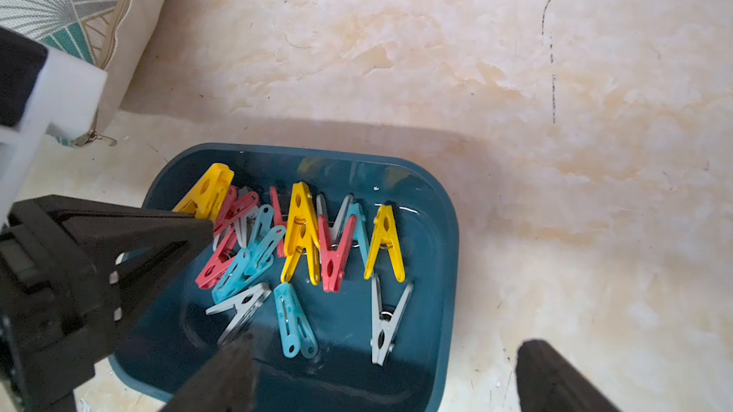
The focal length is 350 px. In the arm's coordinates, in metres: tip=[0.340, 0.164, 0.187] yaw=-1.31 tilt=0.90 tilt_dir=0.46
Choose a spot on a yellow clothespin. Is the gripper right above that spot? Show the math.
Yellow clothespin: at (385, 228)
Going straight down, the gripper lands at: (436, 352)
Error right in the picture ~ -0.034 m
Error up in the picture ~ 0.082 m
Picture right, in the arm's axes = (cos(yaw), sin(yaw)) = (cos(-1.31), sin(-1.31)) = (0.258, -0.966)
Picture up, in the arm's axes = (-sin(yaw), cos(yaw)) = (0.966, 0.258)
Move = error right * picture right + error up * picture up = -0.034 * (0.258, -0.966) + 0.082 * (0.966, 0.258) = (0.070, 0.054) m
Target = tip + move = (0.340, 0.164) + (0.070, 0.054) = (0.410, 0.218) m
Distance to move = sqrt(0.070**2 + 0.054**2) = 0.088 m
Lined up (within 0.02 m)? 0.088 >= 0.02, so no
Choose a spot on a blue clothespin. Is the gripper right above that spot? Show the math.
Blue clothespin: at (295, 329)
Going straight down, the gripper lands at: (436, 352)
Error right in the picture ~ -0.102 m
Error up in the picture ~ 0.013 m
Picture right, in the arm's axes = (cos(yaw), sin(yaw)) = (cos(-1.31), sin(-1.31)) = (0.258, -0.966)
Picture up, in the arm's axes = (-sin(yaw), cos(yaw)) = (0.966, 0.258)
Move = error right * picture right + error up * picture up = -0.102 * (0.258, -0.966) + 0.013 * (0.966, 0.258) = (-0.014, 0.102) m
Target = tip + move = (0.340, 0.164) + (-0.014, 0.102) = (0.326, 0.266) m
Distance to move = sqrt((-0.014)**2 + 0.102**2) = 0.103 m
Lined up (within 0.02 m)? 0.103 >= 0.02, so no
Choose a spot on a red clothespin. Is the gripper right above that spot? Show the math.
Red clothespin: at (219, 260)
Going straight down, the gripper lands at: (436, 352)
Error right in the picture ~ -0.181 m
Error up in the picture ~ 0.063 m
Picture right, in the arm's axes = (cos(yaw), sin(yaw)) = (cos(-1.31), sin(-1.31)) = (0.258, -0.966)
Picture up, in the arm's axes = (-sin(yaw), cos(yaw)) = (0.966, 0.258)
Move = error right * picture right + error up * picture up = -0.181 * (0.258, -0.966) + 0.063 * (0.966, 0.258) = (0.014, 0.191) m
Target = tip + move = (0.340, 0.164) + (0.014, 0.191) = (0.354, 0.355) m
Distance to move = sqrt(0.014**2 + 0.191**2) = 0.192 m
Lined up (within 0.02 m)? 0.192 >= 0.02, so no
